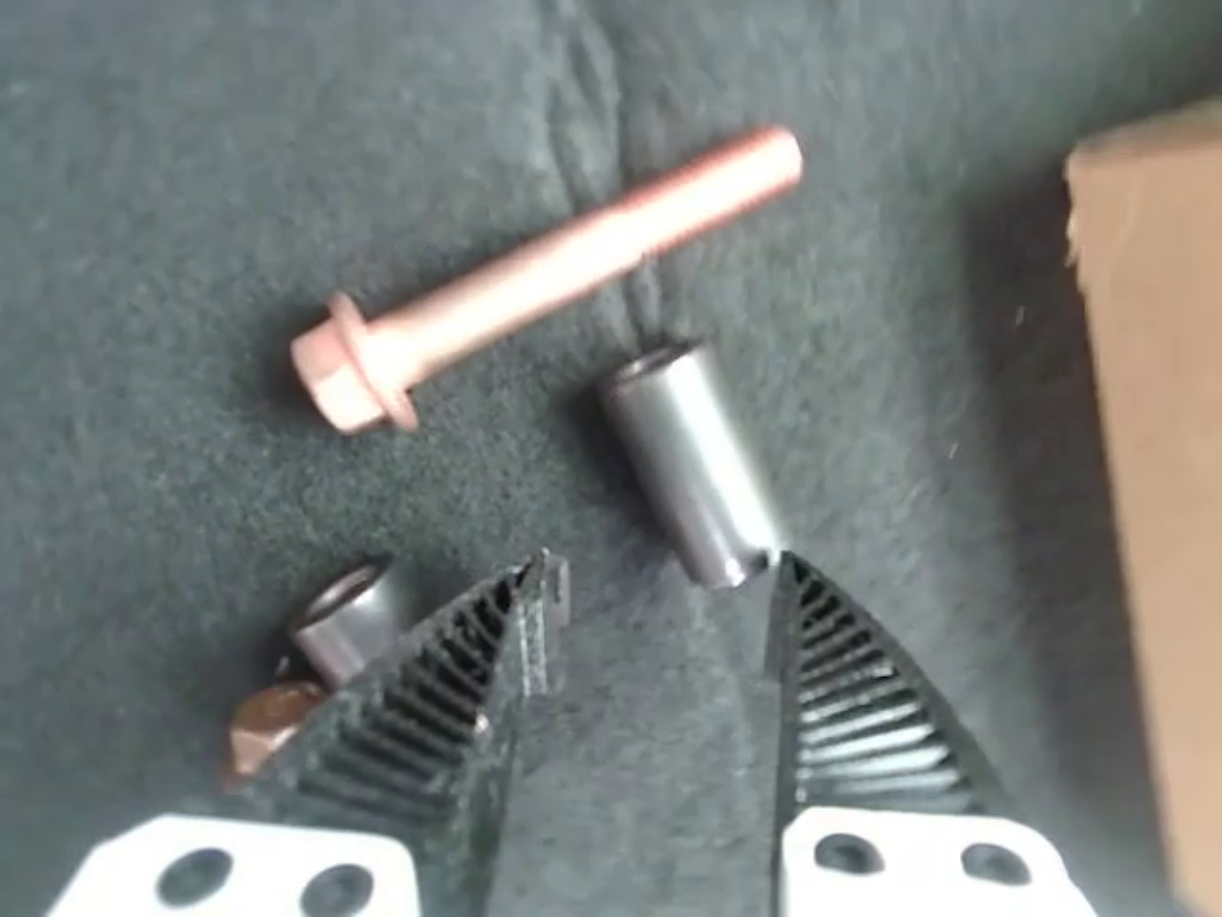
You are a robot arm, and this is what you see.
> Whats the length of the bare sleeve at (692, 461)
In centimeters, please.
3.5
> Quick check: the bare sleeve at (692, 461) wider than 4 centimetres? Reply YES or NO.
NO.
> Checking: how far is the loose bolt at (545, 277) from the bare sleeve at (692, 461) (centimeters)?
3.2
